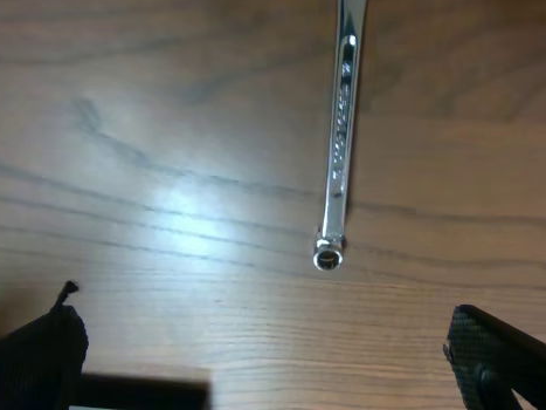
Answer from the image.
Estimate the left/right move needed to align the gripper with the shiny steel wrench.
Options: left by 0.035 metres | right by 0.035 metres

right by 0.035 metres

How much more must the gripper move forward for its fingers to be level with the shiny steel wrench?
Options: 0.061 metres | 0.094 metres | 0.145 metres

0.094 metres

